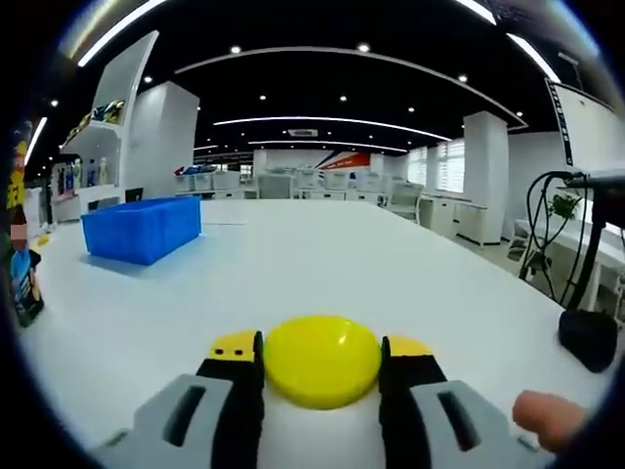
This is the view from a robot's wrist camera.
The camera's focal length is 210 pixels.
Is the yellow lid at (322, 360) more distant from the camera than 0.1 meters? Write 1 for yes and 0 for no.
0
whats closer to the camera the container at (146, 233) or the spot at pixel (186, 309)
the spot at pixel (186, 309)
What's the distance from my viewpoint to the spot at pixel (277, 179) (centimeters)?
about 228.1 centimeters
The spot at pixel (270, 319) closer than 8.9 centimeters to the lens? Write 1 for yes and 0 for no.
0
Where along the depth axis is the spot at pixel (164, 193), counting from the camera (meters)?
about 2.281 meters
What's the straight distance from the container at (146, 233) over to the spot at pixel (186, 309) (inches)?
about 5.4 inches
